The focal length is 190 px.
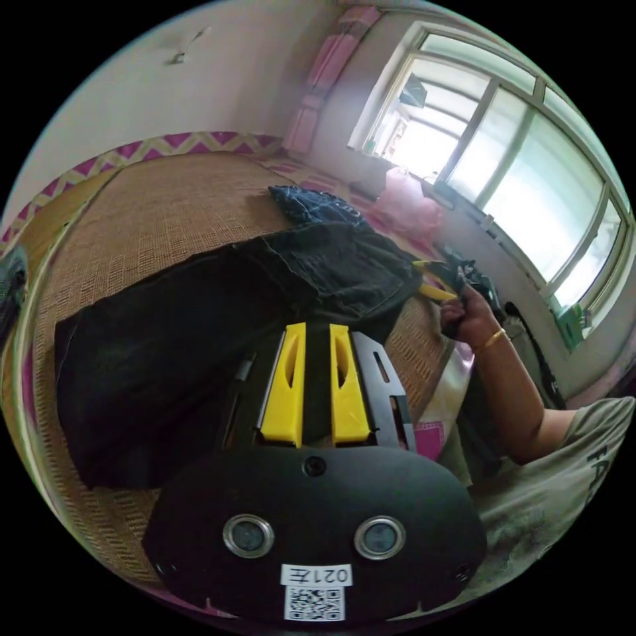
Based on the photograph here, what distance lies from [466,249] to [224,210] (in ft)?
3.841

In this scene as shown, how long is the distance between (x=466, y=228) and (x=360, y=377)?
3.997ft

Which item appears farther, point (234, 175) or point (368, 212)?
point (368, 212)

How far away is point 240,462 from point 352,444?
0.130ft

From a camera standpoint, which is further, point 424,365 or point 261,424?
point 424,365

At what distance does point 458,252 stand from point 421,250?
0.372 meters

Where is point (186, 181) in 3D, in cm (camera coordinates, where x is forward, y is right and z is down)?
(43.8, -47.8, -49.4)

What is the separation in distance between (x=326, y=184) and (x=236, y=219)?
0.881 meters

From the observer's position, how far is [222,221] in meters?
0.326

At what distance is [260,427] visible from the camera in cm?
6.2

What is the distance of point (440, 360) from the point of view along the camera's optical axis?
30.3 cm

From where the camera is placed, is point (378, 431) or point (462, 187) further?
point (462, 187)

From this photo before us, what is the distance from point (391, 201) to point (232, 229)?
735 mm

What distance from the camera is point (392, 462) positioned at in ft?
0.150

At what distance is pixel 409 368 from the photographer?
26.6cm

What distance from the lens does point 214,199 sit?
387 mm

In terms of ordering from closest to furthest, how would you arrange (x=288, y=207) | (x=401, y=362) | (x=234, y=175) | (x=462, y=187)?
(x=401, y=362) → (x=288, y=207) → (x=234, y=175) → (x=462, y=187)

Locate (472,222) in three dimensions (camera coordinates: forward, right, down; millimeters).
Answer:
(768, 864, -568)

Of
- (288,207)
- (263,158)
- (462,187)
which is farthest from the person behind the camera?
(263,158)

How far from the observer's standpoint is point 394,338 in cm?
29.3

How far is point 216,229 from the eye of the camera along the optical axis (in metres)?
0.303

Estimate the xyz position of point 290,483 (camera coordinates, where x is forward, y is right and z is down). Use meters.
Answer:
(0.041, -0.009, 0.046)

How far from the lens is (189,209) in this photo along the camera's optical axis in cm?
32.5
